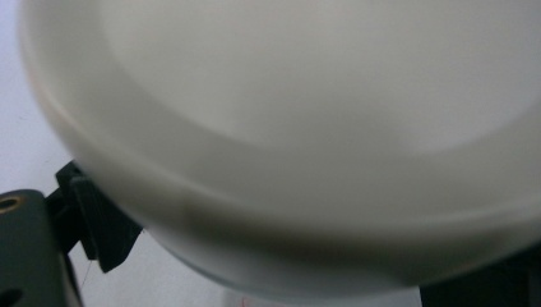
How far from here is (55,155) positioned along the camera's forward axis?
0.196 m

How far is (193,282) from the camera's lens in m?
0.165

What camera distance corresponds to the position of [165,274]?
166mm

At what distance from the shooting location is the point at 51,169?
7.52 inches

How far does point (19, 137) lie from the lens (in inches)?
7.90

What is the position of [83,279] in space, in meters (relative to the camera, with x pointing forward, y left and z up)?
(0.161, 0.110, -0.074)

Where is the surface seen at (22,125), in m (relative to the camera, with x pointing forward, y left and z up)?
(0.205, 0.186, 0.021)

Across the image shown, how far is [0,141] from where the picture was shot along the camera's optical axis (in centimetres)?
19.8

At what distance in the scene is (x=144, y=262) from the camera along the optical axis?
0.168m

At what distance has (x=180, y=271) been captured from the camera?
0.168m

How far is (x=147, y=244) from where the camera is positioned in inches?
6.81
